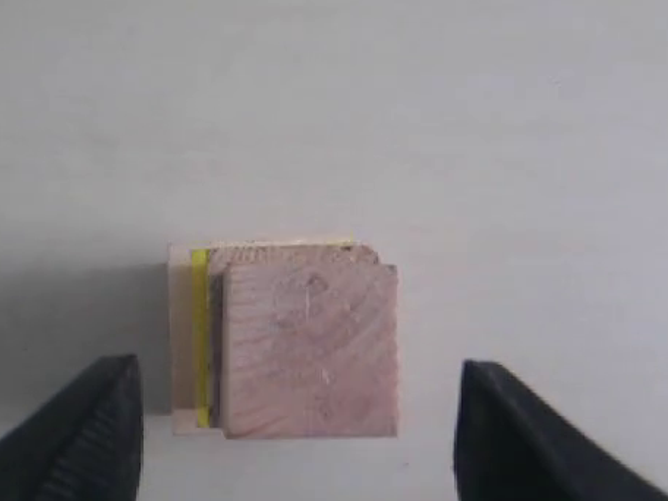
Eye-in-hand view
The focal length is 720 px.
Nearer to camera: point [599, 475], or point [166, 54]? Point [599, 475] is closer to the camera.
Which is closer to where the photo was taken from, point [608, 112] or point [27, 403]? I'd say point [27, 403].
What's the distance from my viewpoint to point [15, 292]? Approximately 0.363 meters.
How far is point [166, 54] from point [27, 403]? It comes to 0.195 meters.
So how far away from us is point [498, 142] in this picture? About 0.411 meters from the camera.
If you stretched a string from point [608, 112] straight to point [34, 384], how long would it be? About 0.347 meters.
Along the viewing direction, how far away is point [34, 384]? The camera is 0.361 meters from point [34, 384].
